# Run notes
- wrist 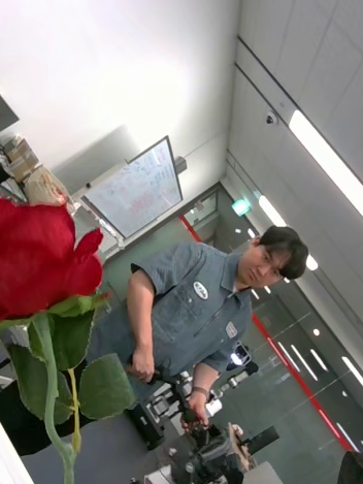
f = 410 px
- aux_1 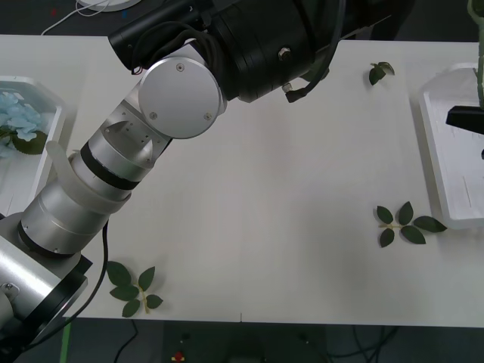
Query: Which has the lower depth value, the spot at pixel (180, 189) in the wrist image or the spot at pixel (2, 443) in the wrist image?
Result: spot at pixel (2, 443) in the wrist image
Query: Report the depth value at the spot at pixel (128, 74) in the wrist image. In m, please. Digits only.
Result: 3.03
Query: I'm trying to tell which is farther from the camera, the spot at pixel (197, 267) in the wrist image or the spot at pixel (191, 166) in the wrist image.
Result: spot at pixel (191, 166) in the wrist image
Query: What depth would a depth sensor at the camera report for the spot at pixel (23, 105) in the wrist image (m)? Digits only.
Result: 2.59
